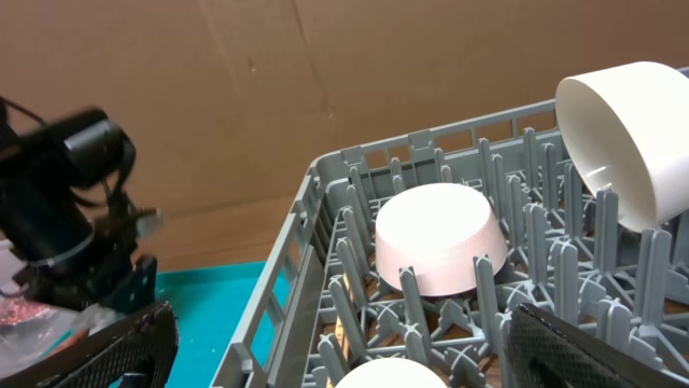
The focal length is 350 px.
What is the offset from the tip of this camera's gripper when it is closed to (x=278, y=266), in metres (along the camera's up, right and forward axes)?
(-0.027, -0.052, 0.196)

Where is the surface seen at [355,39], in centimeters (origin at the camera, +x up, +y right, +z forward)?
(23.4, 2.2, 53.3)

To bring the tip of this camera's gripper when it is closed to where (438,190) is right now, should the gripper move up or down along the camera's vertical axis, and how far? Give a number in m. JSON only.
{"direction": "up", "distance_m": 0.037}

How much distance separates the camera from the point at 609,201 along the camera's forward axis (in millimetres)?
256

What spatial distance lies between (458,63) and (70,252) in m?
0.538

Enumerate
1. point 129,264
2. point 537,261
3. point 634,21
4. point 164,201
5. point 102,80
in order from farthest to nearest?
point 164,201 > point 102,80 > point 634,21 > point 129,264 > point 537,261

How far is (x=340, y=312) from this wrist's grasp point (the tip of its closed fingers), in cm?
18.1

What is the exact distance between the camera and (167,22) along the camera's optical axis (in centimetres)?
56.3

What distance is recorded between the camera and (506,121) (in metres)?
0.451

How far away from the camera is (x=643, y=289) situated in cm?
23.4

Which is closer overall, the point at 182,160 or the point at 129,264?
the point at 129,264

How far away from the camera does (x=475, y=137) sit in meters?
0.457

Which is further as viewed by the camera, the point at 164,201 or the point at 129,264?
the point at 164,201

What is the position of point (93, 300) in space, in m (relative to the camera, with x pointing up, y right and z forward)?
(-0.103, -0.238, 0.332)

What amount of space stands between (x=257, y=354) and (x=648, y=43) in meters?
0.636

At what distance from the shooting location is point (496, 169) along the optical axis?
14.86 inches

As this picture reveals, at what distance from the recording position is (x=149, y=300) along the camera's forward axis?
15.25 inches

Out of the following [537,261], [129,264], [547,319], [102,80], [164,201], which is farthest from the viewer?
[164,201]

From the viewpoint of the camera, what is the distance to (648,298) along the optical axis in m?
0.231

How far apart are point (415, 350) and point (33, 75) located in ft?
2.675

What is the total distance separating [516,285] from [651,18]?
1.458 ft

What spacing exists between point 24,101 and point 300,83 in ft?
1.826

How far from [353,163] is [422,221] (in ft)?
0.708

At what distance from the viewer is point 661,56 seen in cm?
48.4

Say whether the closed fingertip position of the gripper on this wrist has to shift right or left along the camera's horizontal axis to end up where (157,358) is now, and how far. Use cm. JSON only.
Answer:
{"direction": "left", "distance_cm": 4.5}

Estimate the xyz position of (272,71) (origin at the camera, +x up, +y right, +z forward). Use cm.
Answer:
(19.9, -11.2, 57.3)

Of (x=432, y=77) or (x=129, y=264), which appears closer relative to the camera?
(x=129, y=264)
